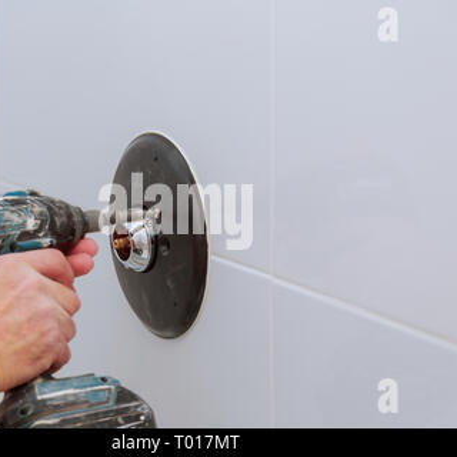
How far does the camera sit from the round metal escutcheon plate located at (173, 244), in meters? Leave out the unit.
0.843

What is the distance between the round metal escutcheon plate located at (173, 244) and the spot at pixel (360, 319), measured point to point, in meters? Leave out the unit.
0.208

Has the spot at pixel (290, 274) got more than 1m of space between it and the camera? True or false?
false

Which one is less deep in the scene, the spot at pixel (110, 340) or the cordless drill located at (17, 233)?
cordless drill located at (17, 233)

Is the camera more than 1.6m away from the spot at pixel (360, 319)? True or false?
false

